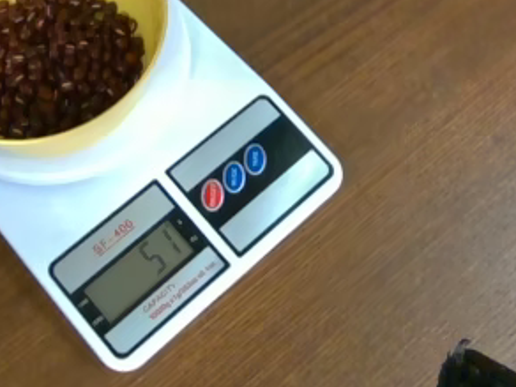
The estimated depth of the grey display @ (161, 251) from the camera is 27.6 cm.
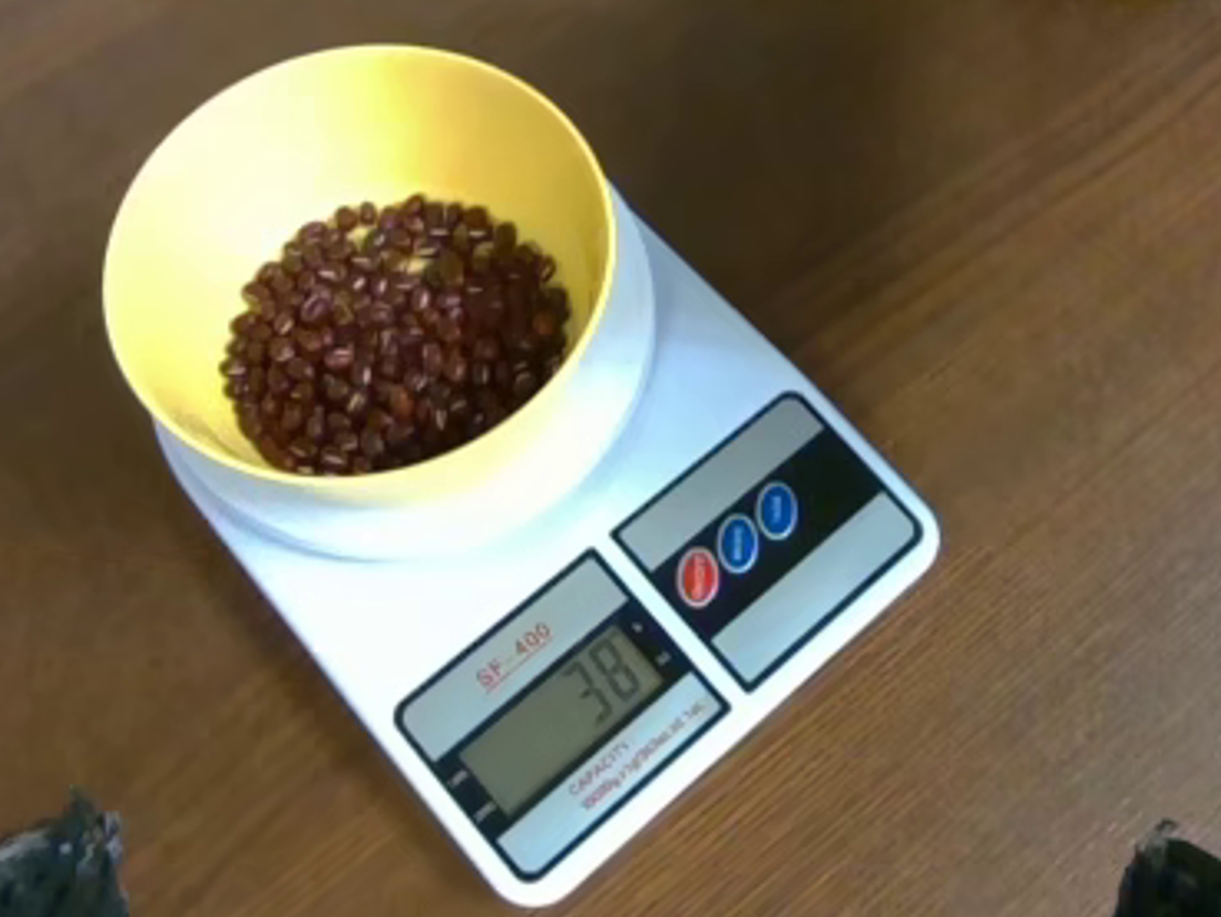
The estimated depth of the pale yellow bowl @ (362, 124) from the camera is 28.7 cm.
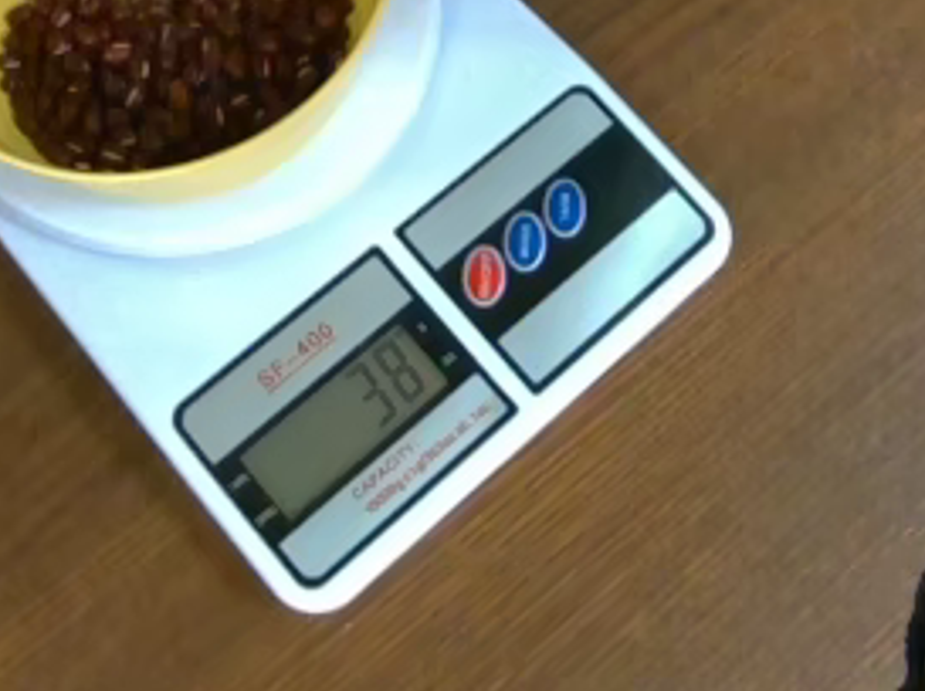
The estimated depth of the white scale @ (343, 323) from the camera is 28.2 cm.
